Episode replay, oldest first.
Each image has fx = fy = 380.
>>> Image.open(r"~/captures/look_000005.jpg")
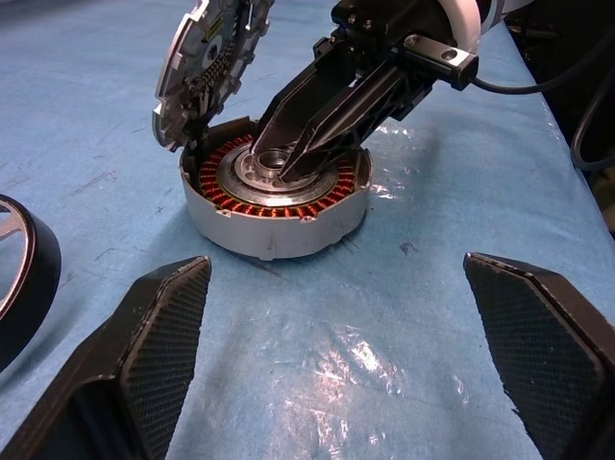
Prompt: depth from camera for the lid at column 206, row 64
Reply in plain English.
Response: From the lens, the lid at column 206, row 64 is about 16.4 centimeters away.

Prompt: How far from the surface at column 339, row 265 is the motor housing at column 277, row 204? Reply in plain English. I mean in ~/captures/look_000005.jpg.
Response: The segment joining the motor housing at column 277, row 204 and the surface at column 339, row 265 has a length of 4.1 centimeters.

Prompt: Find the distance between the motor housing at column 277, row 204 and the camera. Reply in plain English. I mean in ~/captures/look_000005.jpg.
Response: The distance from the camera to the motor housing at column 277, row 204 is 16.7 centimeters.

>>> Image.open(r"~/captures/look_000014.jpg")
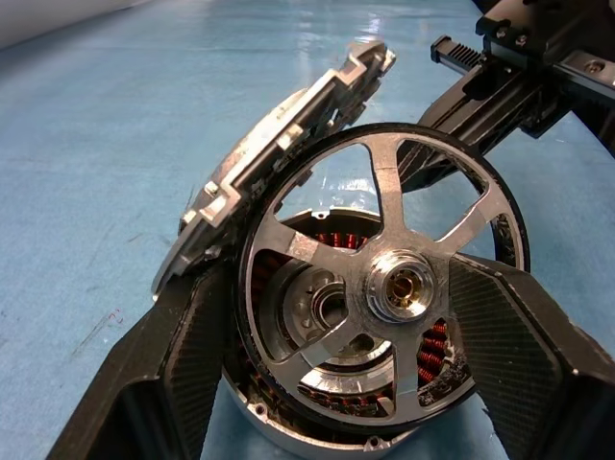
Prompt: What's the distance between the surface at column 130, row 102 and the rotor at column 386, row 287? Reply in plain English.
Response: Taking depth into account, the surface at column 130, row 102 and the rotor at column 386, row 287 are 34.3 centimeters apart.

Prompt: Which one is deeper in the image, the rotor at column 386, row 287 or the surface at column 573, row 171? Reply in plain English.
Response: Of the pair the surface at column 573, row 171 and the rotor at column 386, row 287, the one farther out is the surface at column 573, row 171.

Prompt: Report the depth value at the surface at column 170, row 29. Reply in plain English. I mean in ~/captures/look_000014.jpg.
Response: In camera coordinates, the surface at column 170, row 29 has a depth of 52.9 centimeters.

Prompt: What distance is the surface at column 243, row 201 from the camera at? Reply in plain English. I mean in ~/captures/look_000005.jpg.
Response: Looking through the camera, the surface at column 243, row 201 is about 17.0 centimeters away.

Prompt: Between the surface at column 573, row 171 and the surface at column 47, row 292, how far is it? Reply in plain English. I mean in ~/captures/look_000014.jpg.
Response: The distance from the surface at column 47, row 292 to the surface at column 573, row 171 is 31.6 centimeters.

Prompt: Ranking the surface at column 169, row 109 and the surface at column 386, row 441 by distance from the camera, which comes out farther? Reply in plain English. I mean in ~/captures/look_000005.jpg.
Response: Between the surface at column 169, row 109 and the surface at column 386, row 441, the more distant from the lens is the surface at column 169, row 109.

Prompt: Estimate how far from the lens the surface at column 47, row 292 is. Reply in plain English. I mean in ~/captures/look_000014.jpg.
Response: Seen from the camera, the surface at column 47, row 292 lies at a depth of 18.6 centimeters.

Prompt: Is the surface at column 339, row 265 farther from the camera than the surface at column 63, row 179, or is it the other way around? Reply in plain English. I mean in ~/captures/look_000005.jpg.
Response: Of the surface at column 339, row 265 and the surface at column 63, row 179, the more remote from the camera is the surface at column 63, row 179.

